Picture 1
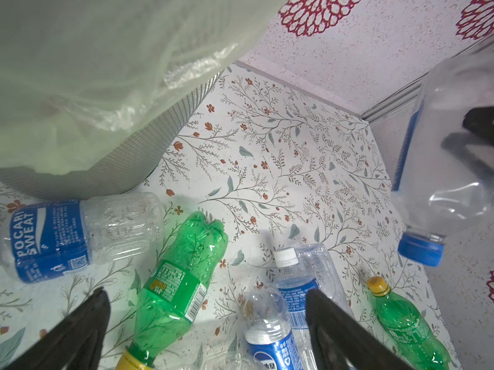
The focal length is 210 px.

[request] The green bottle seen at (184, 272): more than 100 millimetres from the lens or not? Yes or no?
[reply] yes
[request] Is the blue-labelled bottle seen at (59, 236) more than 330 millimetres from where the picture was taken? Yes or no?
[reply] no
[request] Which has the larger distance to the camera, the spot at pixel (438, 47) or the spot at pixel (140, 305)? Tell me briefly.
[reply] Probably the spot at pixel (438, 47).
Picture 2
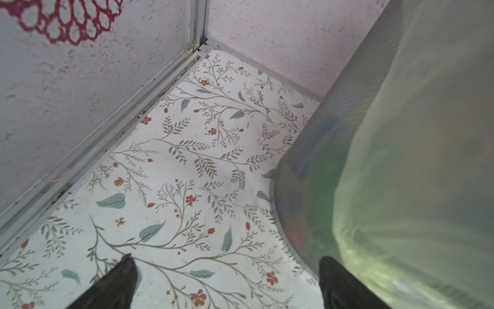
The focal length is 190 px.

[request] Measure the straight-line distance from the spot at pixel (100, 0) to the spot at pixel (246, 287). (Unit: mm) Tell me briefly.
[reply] Looks like 385 millimetres.
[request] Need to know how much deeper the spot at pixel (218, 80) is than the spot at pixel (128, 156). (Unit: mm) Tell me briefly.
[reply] About 119 millimetres further away.
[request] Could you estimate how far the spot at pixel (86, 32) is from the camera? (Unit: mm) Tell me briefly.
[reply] Roughly 238 millimetres from the viewpoint.
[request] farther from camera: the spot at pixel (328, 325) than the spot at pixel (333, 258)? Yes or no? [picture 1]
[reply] no
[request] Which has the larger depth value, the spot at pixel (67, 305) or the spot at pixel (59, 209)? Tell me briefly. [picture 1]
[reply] The more distant is the spot at pixel (67, 305).
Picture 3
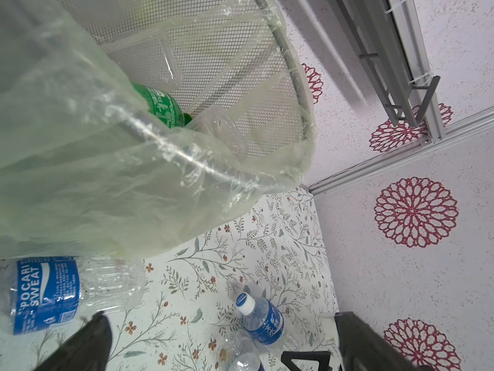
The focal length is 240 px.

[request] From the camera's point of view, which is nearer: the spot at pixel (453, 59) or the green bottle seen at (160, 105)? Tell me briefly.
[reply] The green bottle seen at (160, 105) is the nearer one.
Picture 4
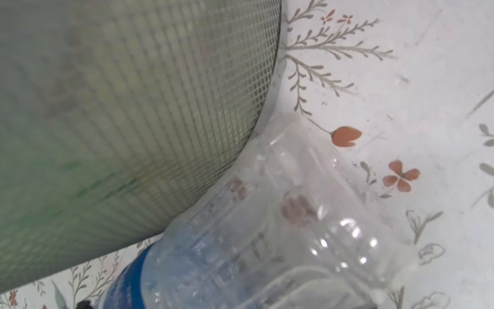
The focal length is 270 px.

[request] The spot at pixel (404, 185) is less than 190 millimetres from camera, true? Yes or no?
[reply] yes
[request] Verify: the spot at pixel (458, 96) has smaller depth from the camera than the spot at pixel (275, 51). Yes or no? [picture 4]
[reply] yes
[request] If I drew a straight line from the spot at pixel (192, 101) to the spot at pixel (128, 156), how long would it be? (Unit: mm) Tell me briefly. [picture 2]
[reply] 141 millimetres or so.
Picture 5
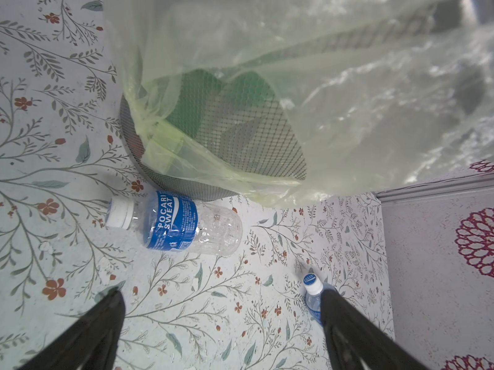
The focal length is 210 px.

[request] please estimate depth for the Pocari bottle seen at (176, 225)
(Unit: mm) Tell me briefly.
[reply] About 213 millimetres from the camera.
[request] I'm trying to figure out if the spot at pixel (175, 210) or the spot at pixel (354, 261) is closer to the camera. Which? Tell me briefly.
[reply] It looks like the spot at pixel (175, 210) is nearer.
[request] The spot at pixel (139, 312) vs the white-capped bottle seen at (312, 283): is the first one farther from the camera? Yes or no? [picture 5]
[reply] no
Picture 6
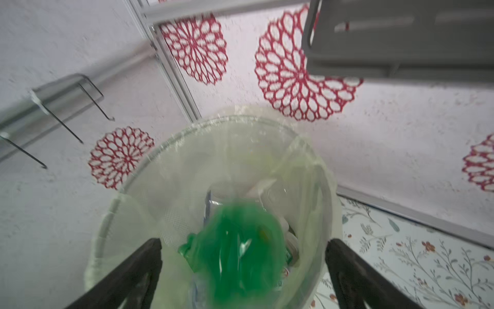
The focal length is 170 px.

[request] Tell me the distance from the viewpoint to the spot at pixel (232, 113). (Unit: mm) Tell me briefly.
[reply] It's 287 millimetres away.
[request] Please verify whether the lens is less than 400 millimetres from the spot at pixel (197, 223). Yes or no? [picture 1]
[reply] yes
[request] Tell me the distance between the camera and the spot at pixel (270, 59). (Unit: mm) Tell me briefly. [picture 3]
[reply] The spot at pixel (270, 59) sits about 263 millimetres away.
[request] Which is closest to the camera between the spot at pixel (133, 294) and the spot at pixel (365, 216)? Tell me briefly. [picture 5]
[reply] The spot at pixel (133, 294) is closer.
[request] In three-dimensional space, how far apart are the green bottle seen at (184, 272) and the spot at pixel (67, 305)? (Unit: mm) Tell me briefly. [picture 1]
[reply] It comes to 117 millimetres.
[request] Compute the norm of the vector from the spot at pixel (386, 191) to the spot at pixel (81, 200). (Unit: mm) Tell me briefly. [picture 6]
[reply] My estimate is 753 millimetres.
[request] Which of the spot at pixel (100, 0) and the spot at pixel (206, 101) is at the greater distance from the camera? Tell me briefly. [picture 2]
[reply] Probably the spot at pixel (206, 101).
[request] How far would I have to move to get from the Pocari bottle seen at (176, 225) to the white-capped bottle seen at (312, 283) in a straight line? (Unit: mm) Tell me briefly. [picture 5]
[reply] My estimate is 283 millimetres.
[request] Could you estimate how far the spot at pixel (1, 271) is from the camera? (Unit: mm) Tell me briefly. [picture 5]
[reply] 163 millimetres or so.
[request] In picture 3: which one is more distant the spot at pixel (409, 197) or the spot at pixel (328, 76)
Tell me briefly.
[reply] That's the spot at pixel (409, 197).
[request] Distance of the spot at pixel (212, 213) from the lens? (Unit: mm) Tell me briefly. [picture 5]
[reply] That's 253 millimetres.
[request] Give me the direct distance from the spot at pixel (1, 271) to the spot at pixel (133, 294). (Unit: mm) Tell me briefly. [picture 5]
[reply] Straight line: 118 millimetres.
